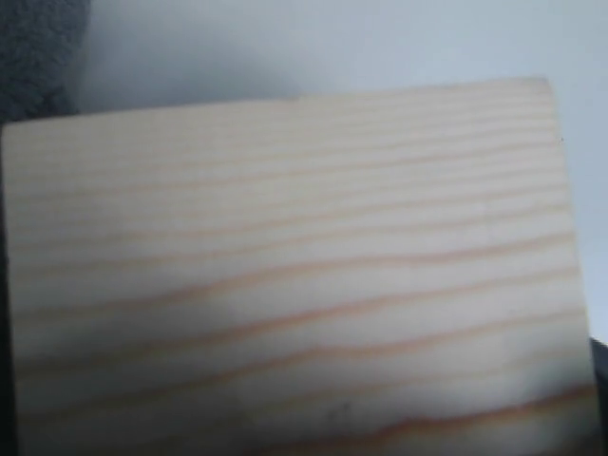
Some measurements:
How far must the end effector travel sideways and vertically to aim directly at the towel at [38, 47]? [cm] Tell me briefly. It needs 6 centimeters to the left and 7 centimeters up.
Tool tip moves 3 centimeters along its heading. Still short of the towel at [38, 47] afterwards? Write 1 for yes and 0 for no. 0
